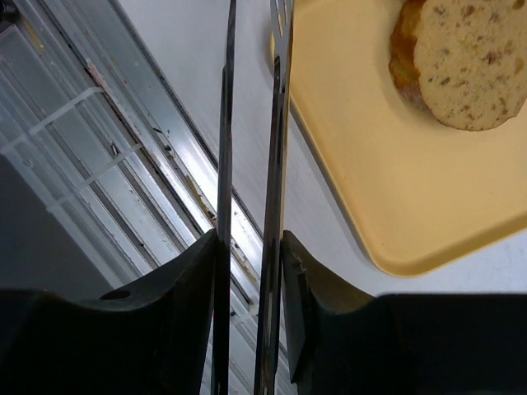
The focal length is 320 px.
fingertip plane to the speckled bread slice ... 110 mm
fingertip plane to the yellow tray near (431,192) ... 80 mm
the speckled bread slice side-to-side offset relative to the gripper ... right 125 mm
